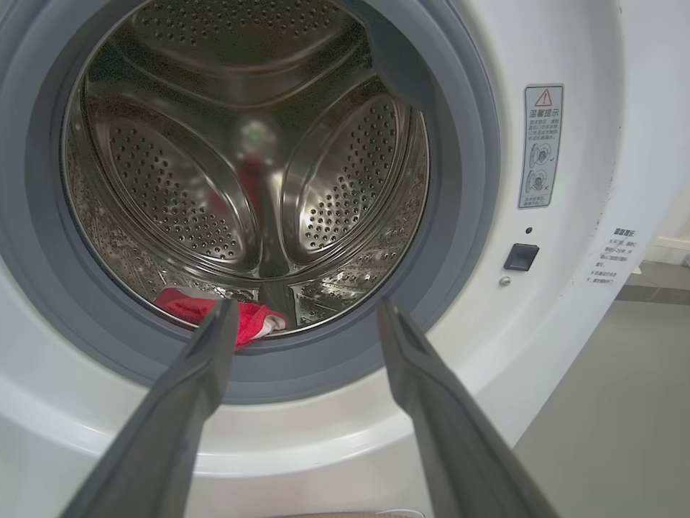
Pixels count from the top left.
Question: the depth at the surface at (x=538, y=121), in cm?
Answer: about 25.2 centimetres

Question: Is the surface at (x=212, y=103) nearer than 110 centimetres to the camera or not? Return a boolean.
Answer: true

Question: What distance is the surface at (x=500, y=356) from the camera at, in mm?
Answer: about 337 millimetres

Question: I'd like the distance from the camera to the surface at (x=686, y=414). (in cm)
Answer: about 94.0 centimetres

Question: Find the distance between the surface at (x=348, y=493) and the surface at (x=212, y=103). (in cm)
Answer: about 57.3 centimetres

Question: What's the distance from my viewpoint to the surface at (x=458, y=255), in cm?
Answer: about 28.9 centimetres

